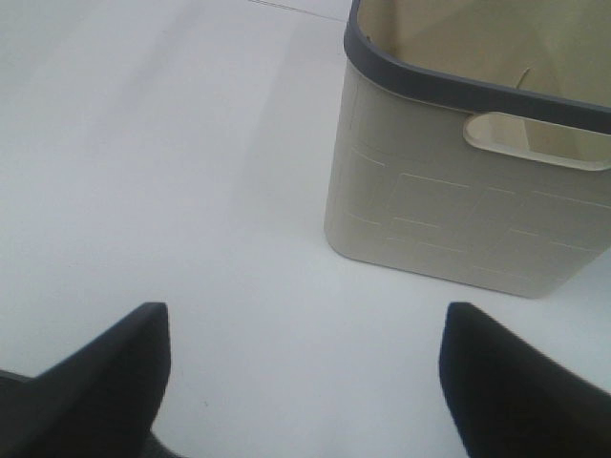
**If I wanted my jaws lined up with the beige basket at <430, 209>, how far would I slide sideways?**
99 mm right.

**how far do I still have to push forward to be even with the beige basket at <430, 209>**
About 234 mm.

